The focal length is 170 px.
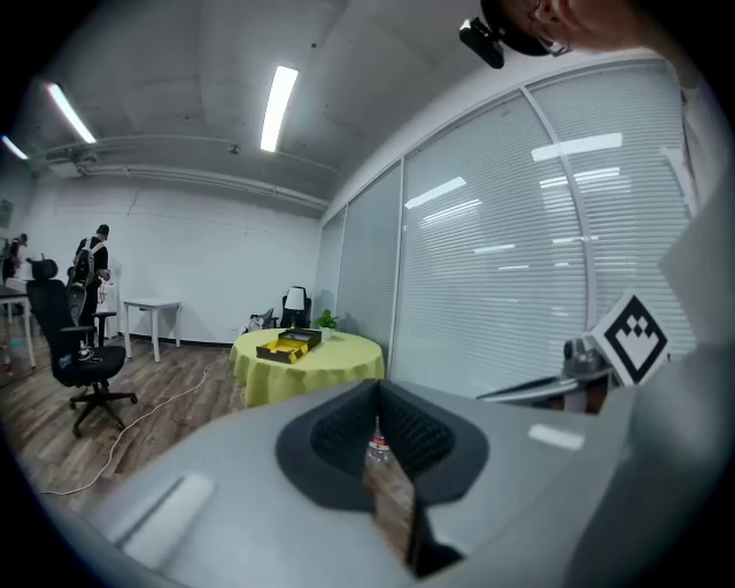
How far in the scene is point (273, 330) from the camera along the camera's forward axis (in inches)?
53.14

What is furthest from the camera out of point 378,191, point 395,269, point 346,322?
point 346,322

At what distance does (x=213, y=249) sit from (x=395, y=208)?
3.039 m

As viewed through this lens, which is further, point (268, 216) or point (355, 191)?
point (268, 216)

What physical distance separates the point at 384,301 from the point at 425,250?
0.526 meters

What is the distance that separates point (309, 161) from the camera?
2.119m

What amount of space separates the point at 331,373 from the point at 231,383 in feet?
5.411

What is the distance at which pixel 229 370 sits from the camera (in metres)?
1.742

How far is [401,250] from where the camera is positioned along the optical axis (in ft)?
4.181

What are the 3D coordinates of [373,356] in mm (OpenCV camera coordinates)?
(24, 377, 1001)

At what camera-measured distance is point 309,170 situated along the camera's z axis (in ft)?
8.549

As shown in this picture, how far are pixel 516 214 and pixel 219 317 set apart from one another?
12.362ft

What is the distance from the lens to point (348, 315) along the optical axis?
1895mm

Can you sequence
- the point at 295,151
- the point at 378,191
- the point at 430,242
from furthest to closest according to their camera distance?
the point at 295,151 → the point at 378,191 → the point at 430,242

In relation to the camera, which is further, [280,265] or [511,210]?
[280,265]

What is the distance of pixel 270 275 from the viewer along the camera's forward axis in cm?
288.2

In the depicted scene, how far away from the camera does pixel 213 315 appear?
2328 mm

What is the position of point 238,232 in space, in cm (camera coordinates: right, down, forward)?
(-232.6, -108.7, 254.2)

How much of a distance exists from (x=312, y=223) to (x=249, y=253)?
4.468 ft

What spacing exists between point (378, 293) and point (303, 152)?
10.227 feet

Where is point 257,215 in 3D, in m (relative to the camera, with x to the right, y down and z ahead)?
(-2.072, -1.456, 2.721)

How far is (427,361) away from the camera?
3.254 feet

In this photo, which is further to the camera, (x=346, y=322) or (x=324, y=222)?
(x=324, y=222)
